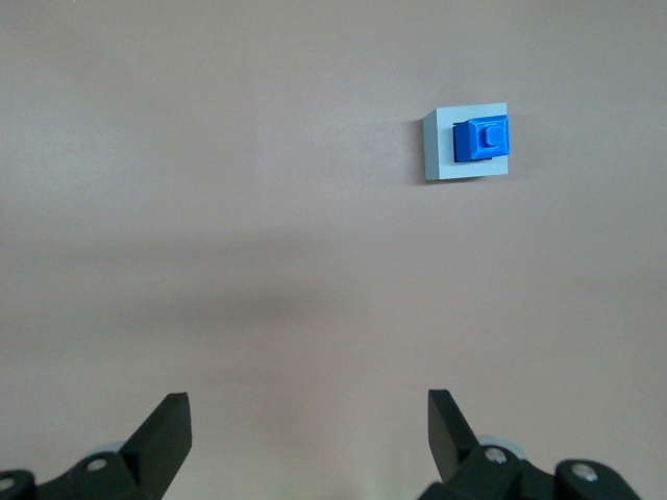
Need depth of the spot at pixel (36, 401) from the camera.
around 0.632 m
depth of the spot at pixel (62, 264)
around 0.604 m
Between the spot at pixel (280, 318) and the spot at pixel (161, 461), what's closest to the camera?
the spot at pixel (161, 461)
